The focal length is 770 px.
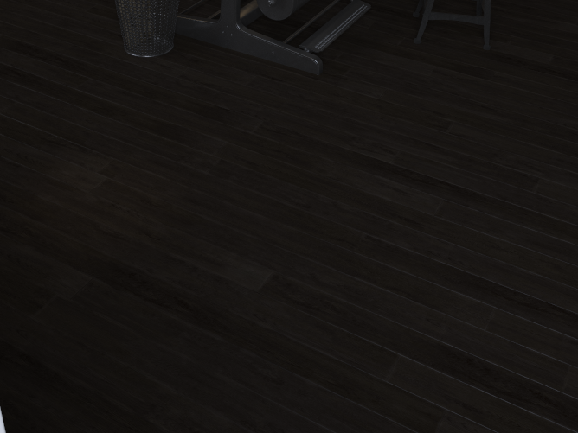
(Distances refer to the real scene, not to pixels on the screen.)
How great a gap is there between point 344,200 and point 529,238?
631 millimetres

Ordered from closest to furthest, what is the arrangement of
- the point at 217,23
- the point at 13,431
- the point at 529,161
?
the point at 13,431
the point at 529,161
the point at 217,23

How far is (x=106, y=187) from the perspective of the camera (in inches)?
107

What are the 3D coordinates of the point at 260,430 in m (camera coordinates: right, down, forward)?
(-0.07, 0.54, 2.00)

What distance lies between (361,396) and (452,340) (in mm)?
356

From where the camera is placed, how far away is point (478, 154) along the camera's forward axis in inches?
121

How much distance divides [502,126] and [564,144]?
0.25m

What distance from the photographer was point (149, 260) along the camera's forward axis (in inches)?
96.4

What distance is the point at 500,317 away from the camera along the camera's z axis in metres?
2.38

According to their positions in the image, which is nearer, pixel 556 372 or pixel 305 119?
pixel 556 372

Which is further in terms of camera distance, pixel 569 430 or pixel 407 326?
pixel 407 326

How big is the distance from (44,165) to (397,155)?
1.35m

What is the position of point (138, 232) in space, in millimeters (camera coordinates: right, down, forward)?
(-505, 53, 2550)

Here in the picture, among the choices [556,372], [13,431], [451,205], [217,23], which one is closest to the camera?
[13,431]

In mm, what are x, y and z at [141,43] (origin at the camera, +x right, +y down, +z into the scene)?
(-683, -801, 3463)

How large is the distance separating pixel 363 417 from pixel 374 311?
382 millimetres

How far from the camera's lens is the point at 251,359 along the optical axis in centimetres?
218

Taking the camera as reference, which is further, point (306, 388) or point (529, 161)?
point (529, 161)

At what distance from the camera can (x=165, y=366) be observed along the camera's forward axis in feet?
6.98

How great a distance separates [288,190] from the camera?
110 inches

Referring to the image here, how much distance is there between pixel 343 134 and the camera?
3.11 meters

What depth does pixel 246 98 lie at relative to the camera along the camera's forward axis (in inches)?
129

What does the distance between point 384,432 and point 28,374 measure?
0.95 m
